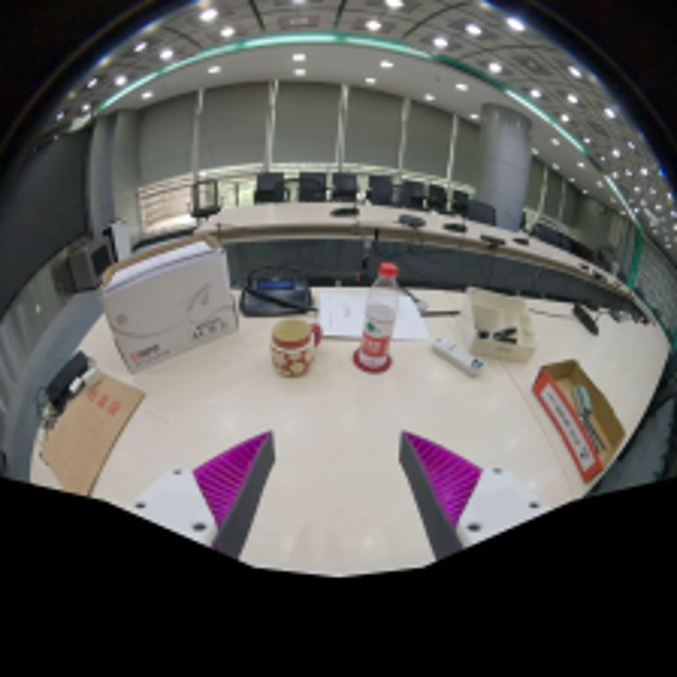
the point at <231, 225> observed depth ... 1599 mm
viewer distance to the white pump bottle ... no white pump bottle in this image
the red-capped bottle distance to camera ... 495 mm
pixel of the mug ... <294, 346>
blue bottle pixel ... blue bottle not visible
